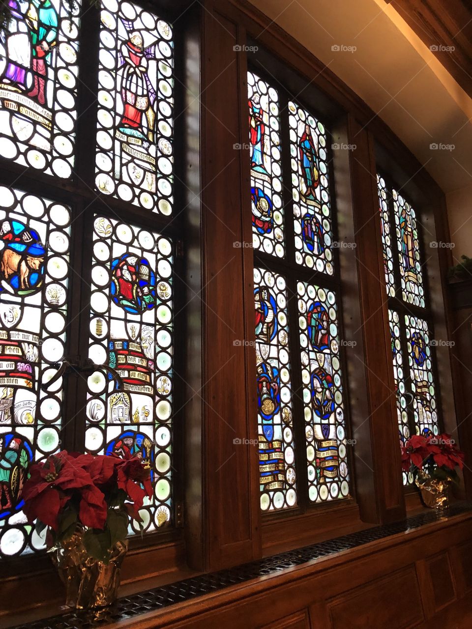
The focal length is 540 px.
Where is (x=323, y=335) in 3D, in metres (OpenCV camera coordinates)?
(0.62, 0.15, 3.79)

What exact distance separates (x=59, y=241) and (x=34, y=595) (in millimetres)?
1374

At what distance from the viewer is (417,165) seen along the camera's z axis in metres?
5.37

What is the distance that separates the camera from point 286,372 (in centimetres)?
340

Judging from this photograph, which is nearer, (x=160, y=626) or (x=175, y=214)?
(x=160, y=626)

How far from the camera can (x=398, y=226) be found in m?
5.26

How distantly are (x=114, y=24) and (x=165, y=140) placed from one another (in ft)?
2.06

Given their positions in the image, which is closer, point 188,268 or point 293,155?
point 188,268

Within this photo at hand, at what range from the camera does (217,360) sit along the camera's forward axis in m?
2.66

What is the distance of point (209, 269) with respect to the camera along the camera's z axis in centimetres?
274

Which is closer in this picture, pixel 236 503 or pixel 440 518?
pixel 236 503

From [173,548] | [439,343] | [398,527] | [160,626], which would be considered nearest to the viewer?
[160,626]

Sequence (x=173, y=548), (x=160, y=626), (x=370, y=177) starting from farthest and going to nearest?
1. (x=370, y=177)
2. (x=173, y=548)
3. (x=160, y=626)

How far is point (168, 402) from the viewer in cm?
261

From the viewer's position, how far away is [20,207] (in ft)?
7.19

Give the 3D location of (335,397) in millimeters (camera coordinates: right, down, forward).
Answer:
(701, 583, 3773)

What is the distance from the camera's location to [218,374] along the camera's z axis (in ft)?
8.68

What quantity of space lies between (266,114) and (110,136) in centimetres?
148

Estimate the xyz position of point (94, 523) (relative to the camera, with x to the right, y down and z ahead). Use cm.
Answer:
(-45, 67, 171)

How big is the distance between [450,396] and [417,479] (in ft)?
4.38

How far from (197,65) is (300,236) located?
4.39 feet

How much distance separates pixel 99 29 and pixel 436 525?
139 inches

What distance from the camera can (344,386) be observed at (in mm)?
3867
